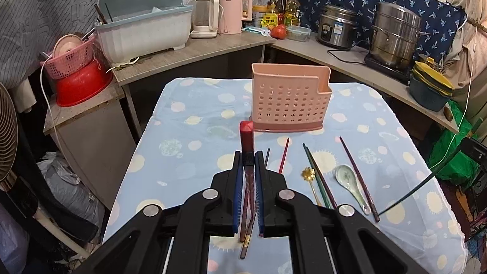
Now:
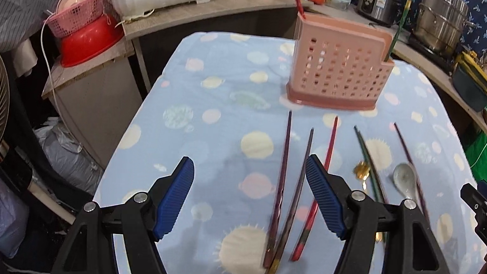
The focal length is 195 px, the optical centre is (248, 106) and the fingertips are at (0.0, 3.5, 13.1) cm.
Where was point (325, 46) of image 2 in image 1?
[271, 88]
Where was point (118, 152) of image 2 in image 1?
[128, 175]
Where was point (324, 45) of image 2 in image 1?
[270, 88]
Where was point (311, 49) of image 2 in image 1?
[262, 92]
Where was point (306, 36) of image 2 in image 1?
[256, 83]
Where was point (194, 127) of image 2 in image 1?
[183, 154]
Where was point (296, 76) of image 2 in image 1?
[254, 111]
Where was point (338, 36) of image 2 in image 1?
[280, 80]
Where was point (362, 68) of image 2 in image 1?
[303, 99]
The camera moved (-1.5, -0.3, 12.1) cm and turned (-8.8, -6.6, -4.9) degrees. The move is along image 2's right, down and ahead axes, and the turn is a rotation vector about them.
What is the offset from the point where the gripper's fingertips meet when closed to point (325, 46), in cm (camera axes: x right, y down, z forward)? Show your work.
Same point in image 1: (271, 88)
Lens distortion: too large to triangulate
Depth by eye ≈ 26.1 cm
Right of the camera ≈ 11.3 cm
Down from the camera ≈ -8.8 cm
Offset = (right, down, depth) - fingertips = (11.3, -8.8, 26.1) - (0.0, 3.5, 13.1) = (11.3, -12.3, 13.0) cm
Between the fingers? no
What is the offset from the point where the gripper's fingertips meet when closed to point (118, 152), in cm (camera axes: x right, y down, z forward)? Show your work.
Same point in image 1: (128, 175)
Lens distortion: too large to triangulate
Depth by eye ≈ 23.8 cm
Right of the camera ≈ -19.5 cm
Down from the camera ≈ 7.0 cm
Offset = (right, down, depth) - fingertips = (-19.5, 7.0, 23.8) - (0.0, 3.5, 13.1) = (-19.5, 3.5, 10.7) cm
Between the fingers? no
